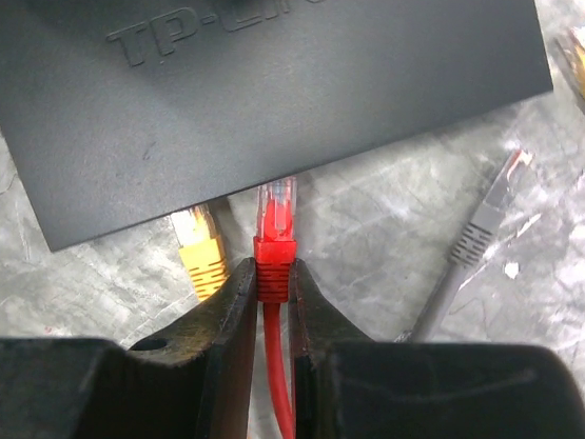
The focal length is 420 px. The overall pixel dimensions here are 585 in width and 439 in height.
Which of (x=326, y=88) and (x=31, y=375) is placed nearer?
(x=31, y=375)

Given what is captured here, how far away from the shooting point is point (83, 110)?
120mm

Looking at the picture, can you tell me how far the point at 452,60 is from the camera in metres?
0.12

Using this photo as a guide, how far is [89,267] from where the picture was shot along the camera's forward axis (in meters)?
0.15

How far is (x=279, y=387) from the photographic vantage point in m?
0.15

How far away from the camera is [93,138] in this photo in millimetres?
122

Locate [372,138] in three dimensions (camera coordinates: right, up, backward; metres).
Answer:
(0.024, 0.025, -0.126)

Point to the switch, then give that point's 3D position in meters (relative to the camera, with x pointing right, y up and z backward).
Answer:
(259, 83), at (-0.010, 0.040, -0.121)

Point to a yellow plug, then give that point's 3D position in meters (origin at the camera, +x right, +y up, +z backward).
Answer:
(199,250), at (-0.031, -0.010, -0.140)

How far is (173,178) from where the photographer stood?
124 mm

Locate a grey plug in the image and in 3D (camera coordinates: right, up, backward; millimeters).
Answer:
[479,232], at (62, -4, -139)

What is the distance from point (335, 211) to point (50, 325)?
0.12 metres

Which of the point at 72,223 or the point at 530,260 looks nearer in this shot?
the point at 72,223

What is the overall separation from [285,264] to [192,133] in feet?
0.17

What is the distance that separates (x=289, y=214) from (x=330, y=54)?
0.05 metres

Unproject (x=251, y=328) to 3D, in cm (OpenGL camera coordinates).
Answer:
(-1.2, -3.1, -11.7)

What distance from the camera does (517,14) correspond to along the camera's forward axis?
0.12 m

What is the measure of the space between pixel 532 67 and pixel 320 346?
10.8cm

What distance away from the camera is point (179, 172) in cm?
12.4

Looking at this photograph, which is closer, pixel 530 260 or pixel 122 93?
pixel 122 93
